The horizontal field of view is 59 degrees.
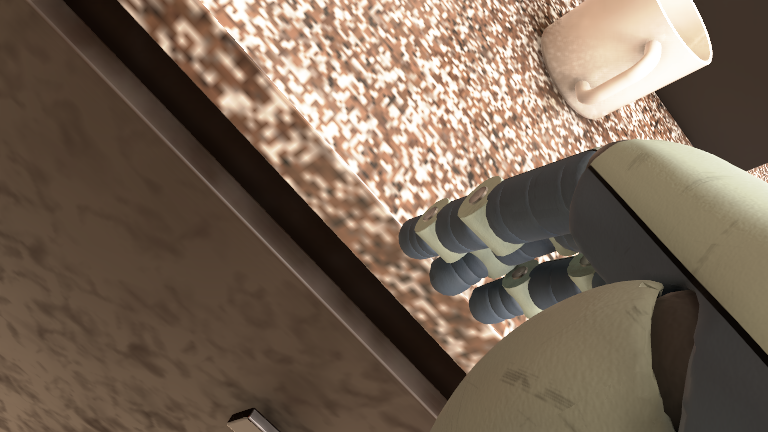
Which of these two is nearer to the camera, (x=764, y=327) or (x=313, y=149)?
(x=764, y=327)

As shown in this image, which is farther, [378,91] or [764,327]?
[378,91]

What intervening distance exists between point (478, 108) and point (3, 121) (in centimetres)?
29.1

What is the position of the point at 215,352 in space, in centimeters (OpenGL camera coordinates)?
(-11.8, -9.6, -47.6)

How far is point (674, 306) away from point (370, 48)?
32.3 centimetres

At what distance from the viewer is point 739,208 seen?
0.082 metres

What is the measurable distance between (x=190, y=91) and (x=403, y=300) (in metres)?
0.174

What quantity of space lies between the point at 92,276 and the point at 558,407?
459 millimetres

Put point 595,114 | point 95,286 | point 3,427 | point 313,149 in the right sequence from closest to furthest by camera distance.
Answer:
point 313,149
point 95,286
point 595,114
point 3,427

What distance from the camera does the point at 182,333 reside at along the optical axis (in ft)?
1.565

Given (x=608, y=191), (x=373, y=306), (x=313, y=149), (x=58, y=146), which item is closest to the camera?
(x=608, y=191)

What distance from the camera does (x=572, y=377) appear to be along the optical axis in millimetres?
77

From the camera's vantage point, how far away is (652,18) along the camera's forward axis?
0.467 metres

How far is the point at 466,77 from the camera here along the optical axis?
441 mm

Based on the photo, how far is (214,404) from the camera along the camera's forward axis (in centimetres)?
52.4

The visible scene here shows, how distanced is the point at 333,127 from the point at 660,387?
0.274m

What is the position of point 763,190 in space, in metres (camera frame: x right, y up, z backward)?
(0.050, 0.003, -0.089)

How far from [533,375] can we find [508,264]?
3.94 inches

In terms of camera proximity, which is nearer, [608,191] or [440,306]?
[608,191]

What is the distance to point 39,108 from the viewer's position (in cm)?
38.5

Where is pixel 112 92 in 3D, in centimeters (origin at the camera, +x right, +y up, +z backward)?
(-14.2, 6.5, -35.4)

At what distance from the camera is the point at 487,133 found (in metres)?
0.433

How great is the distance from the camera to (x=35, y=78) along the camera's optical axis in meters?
0.371
